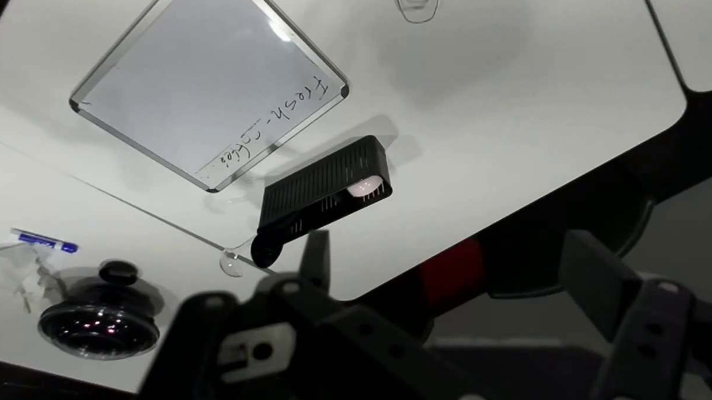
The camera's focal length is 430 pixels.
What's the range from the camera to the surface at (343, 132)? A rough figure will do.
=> 76 cm
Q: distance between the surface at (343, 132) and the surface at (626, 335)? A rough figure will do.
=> 69 cm
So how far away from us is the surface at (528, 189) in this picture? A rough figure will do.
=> 90 cm
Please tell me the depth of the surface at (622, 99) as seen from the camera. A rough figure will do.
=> 75 cm
